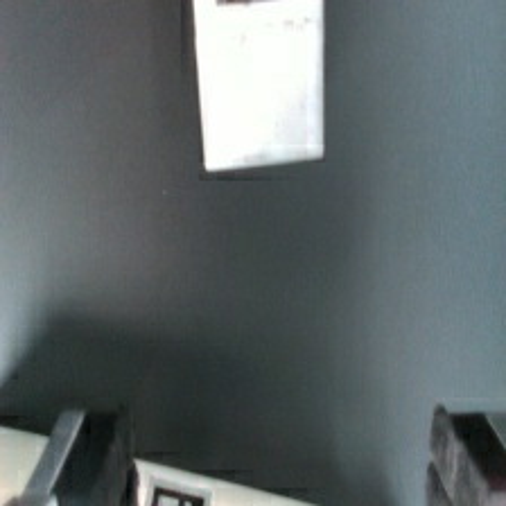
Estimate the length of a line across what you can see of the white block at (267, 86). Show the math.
Real size ≈ 3.1 cm
Edges: (197, 86), (324, 86)
Size in pixels = 324 - 197 = 127 px
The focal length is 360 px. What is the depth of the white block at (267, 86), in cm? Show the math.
Distance from the camera = focal length · real size / size in pixels = 360 · 3.1 / 127 = 8.8 cm
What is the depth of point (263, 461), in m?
0.147
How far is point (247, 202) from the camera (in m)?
0.125
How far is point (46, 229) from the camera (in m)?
0.125
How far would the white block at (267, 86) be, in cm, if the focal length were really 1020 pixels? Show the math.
Distance from the camera = focal length · real size / size in pixels = 1020 · 3.1 / 127 = 24.9 cm
